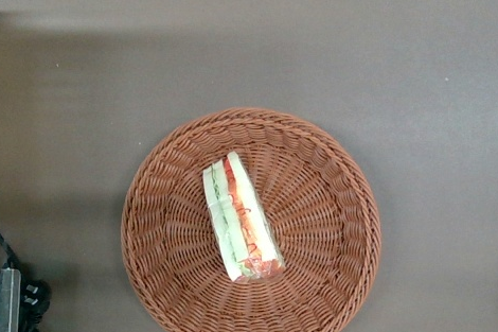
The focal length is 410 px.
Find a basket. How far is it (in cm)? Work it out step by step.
Position in the image: (315, 193)
Endpoints: (122, 236), (379, 236)
Apparent size = 379 - 122 = 257 px
True size ~ 29.0 cm
Distance = focal length * true size / apparent size = 410 * 29.0 / 257 = 46.3 cm
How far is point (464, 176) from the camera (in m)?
0.48
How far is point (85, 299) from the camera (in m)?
0.54
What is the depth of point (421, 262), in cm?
50.3
